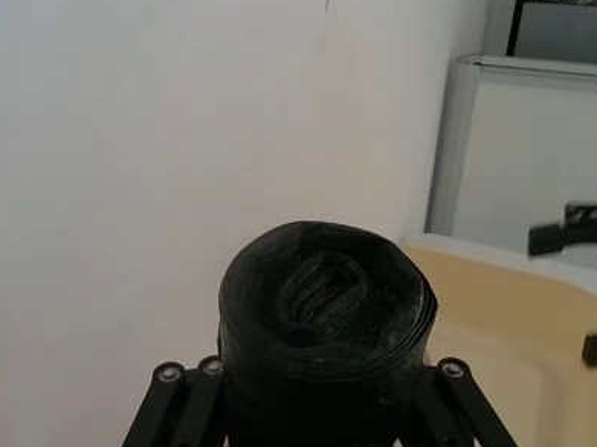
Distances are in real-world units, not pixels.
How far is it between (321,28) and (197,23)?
15.6 centimetres

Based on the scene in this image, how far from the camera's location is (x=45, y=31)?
8.62 inches

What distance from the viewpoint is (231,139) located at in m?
0.357

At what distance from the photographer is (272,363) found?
0.117 meters

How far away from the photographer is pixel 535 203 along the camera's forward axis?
85.4 centimetres

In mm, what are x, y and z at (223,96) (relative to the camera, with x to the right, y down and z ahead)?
(-42, -70, 339)

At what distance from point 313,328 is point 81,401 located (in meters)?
0.200

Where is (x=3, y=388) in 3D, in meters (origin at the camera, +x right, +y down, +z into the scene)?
(-0.118, 0.066, 0.234)

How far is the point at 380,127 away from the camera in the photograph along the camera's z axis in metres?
0.615

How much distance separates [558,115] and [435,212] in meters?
0.210

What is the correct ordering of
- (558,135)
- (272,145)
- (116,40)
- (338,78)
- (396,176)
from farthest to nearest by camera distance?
(558,135) > (396,176) > (338,78) > (272,145) > (116,40)

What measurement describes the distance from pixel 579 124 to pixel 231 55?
0.631 meters

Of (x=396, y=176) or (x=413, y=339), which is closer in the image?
(x=413, y=339)

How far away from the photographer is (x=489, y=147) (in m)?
0.859

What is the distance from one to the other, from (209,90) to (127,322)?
5.11 inches

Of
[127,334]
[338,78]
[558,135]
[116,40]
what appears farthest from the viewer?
[558,135]

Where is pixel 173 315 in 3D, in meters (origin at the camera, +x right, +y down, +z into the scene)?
(-0.071, 0.052, 0.339)

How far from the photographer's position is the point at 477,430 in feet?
0.458

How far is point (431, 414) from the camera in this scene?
0.470 ft

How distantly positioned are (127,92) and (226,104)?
0.085 metres

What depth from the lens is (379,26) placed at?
55.1 centimetres

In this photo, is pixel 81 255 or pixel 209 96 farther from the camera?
pixel 209 96

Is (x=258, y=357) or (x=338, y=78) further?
(x=338, y=78)
